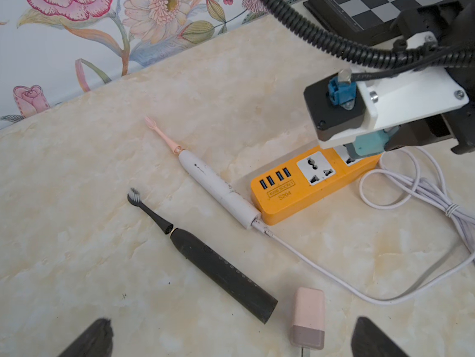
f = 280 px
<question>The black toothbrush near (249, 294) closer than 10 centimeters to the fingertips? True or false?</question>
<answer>false</answer>
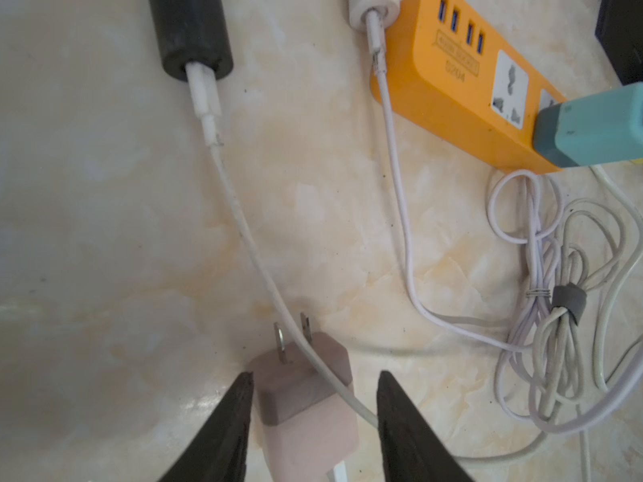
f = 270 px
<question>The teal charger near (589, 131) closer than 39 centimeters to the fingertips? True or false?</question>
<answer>true</answer>
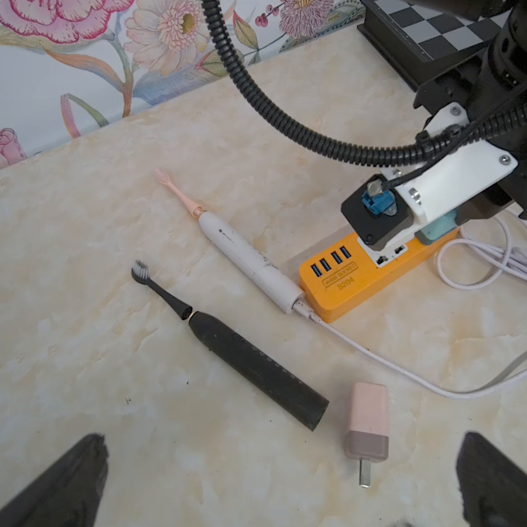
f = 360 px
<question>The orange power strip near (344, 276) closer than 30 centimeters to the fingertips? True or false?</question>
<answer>true</answer>
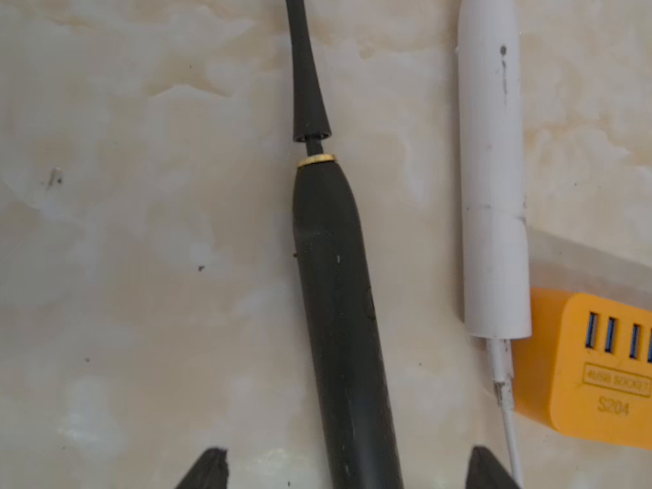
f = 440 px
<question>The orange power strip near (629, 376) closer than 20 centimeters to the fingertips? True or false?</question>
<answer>true</answer>
